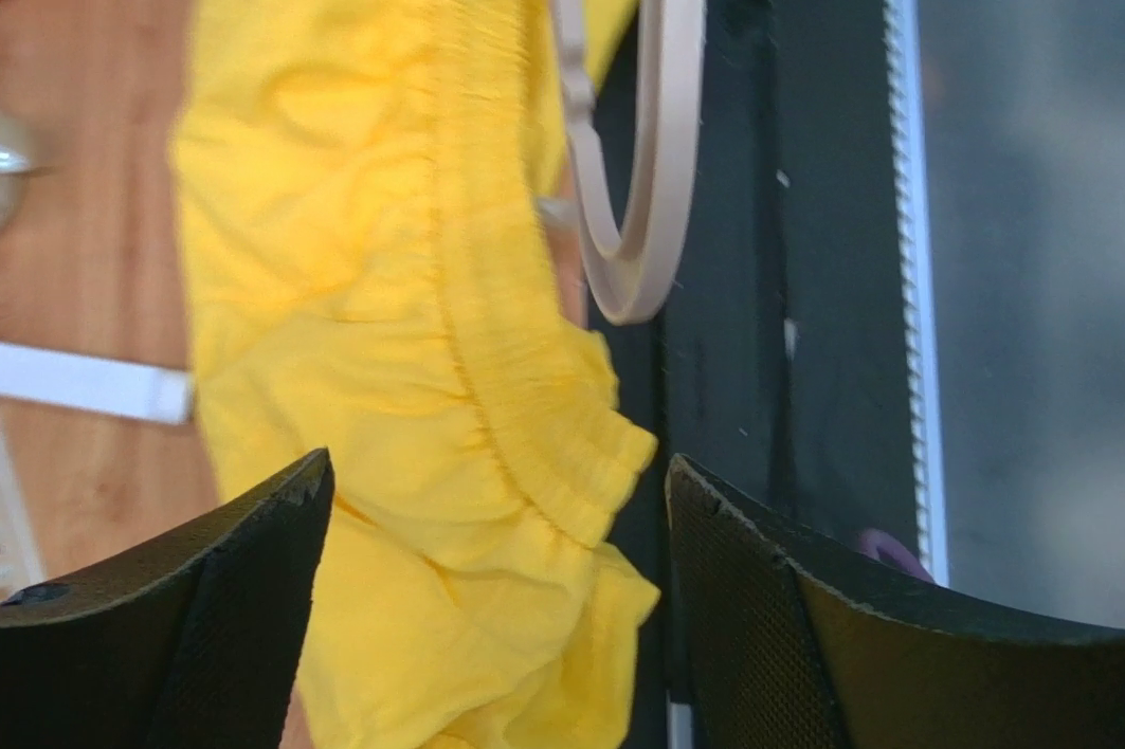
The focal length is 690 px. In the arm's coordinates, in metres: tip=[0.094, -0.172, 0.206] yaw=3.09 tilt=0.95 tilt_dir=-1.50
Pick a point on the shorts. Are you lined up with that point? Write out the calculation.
Shorts: at (420, 316)
Going straight down, the gripper lands at: (552, 457)
Error right in the picture: about -0.062 m
Error up in the picture: about 0.062 m
Picture right, in the arm's axes = (cos(yaw), sin(yaw)) = (cos(3.09), sin(3.09)) = (-0.999, 0.052)
Picture up, in the arm's axes = (-sin(yaw), cos(yaw)) = (-0.052, -0.999)
Move = error right * picture right + error up * picture up = -0.062 * (-0.999, 0.052) + 0.062 * (-0.052, -0.999) = (0.059, -0.065) m
Goal = tip + move = (0.094, -0.172) + (0.059, -0.065) = (0.153, -0.237) m
Distance to move = sqrt(0.059^2 + (-0.065)^2) = 0.088 m
Lined up (within 0.02 m)? 0.088 >= 0.02, so no
